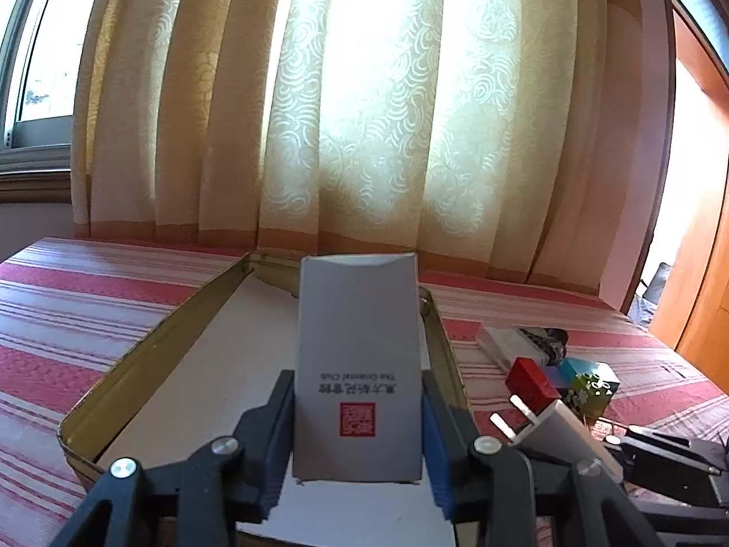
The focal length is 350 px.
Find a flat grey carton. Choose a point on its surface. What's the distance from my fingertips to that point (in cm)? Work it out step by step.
Where the fingertips would meet: at (355, 382), depth ≈ 13.1 cm
Flat grey carton: at (358, 357), depth ≈ 10.5 cm
Forward = object depth - fingertip depth = 10.5 - 13.1 = -2.6 cm
Right of the fingertips ≈ 0.1 cm
Down from the fingertips ≈ -1.4 cm
Distance = sqrt(forward^2 + right^2 + down^2) = sqrt((-2.6)^2 + 0.1^2 + (-1.4)^2) = 3.0 cm
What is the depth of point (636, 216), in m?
0.709
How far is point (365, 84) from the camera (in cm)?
45.0
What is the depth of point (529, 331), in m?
0.370
